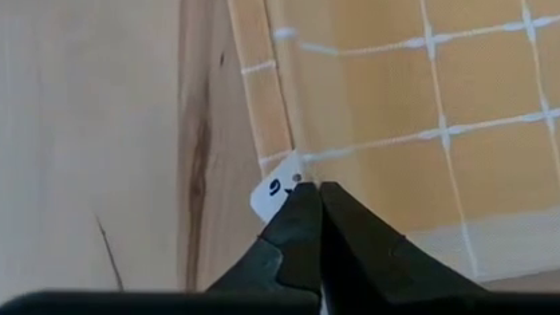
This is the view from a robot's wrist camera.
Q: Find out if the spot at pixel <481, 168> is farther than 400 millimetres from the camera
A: No.
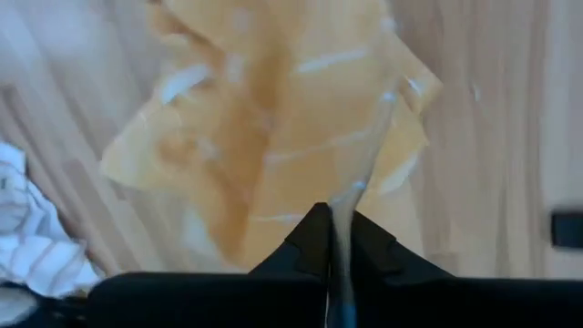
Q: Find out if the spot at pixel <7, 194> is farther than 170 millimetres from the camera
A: Yes.
